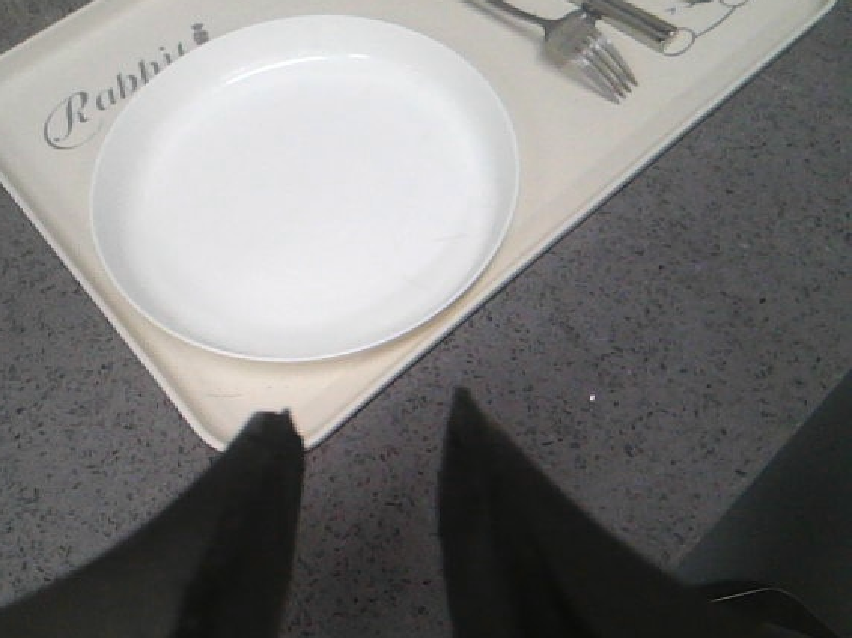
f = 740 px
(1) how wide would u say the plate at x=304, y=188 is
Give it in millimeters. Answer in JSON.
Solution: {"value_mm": 183}
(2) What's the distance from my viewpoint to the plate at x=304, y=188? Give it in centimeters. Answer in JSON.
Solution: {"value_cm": 33.5}
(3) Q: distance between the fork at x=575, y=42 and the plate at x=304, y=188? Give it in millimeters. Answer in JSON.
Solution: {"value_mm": 153}
